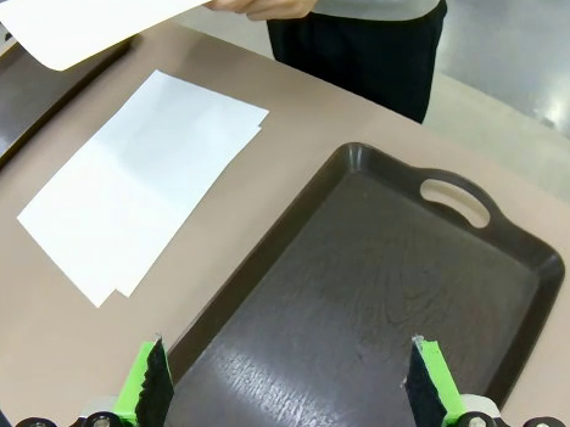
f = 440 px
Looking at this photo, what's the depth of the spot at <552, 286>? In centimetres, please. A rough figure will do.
39 centimetres
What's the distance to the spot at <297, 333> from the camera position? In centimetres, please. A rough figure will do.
42 centimetres
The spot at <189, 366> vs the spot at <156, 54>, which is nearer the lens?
the spot at <189, 366>
